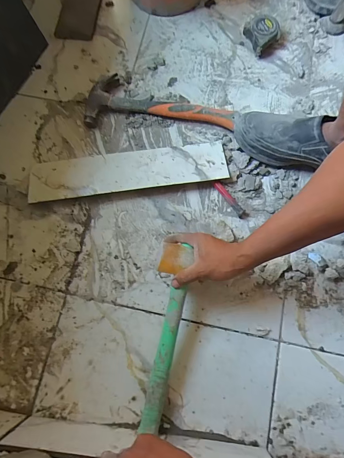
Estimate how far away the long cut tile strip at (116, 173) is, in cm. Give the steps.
Endpoints: (28, 183), (225, 160)
Real span ≈ 39.8 cm
Apparent span = √((225 − 28)² + (183 − 160)²) = 198 px
Focal length ≈ 270 px
Depth = focal length × real span / apparent span = 270 × 39.8 / 198 = 54.3 cm
